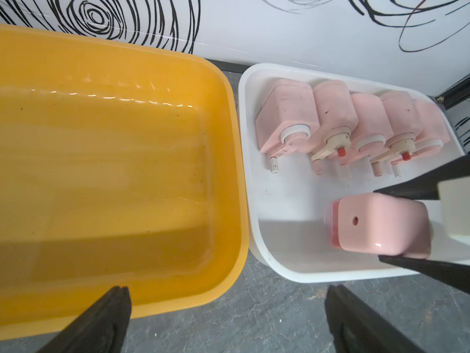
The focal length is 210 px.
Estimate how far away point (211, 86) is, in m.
0.27
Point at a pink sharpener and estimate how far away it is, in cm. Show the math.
Location: (381, 224)
Opposite edges: (376, 254), (381, 193)
Span in pixels = √((381 − 376)² + (254 − 193)²) = 61 px
True span ≈ 5.3 cm
Depth = focal length × true span / span in pixels = 210 × 5.3 / 61 = 18.2 cm
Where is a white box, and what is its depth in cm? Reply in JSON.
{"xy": [318, 273], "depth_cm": 19.9}
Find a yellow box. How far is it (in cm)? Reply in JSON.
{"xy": [72, 153], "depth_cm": 24.5}
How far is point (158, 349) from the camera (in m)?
0.21
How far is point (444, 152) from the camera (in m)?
0.34
